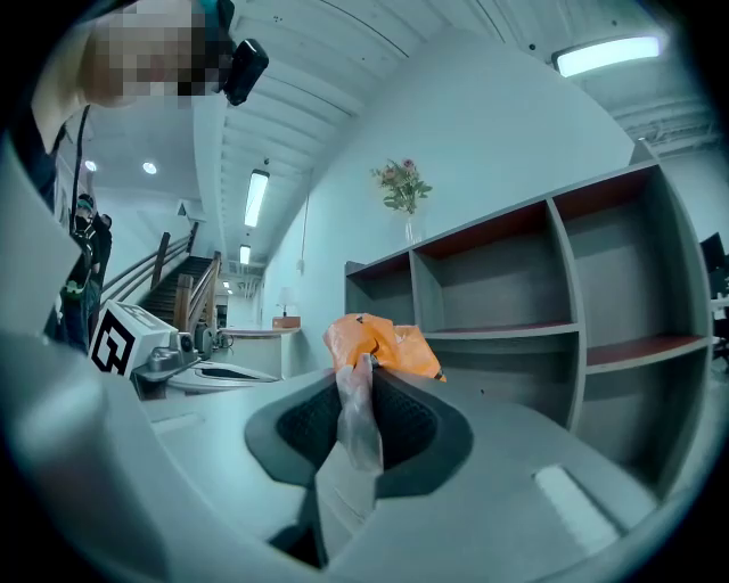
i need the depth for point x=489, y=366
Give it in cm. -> 34.1 cm.
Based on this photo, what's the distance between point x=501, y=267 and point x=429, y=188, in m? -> 0.322 m.
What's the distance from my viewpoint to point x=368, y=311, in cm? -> 68.8 cm.
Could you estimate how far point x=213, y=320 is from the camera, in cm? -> 303.4 cm.
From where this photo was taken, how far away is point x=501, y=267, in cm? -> 35.2 cm.
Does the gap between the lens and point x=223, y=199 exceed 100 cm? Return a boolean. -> True
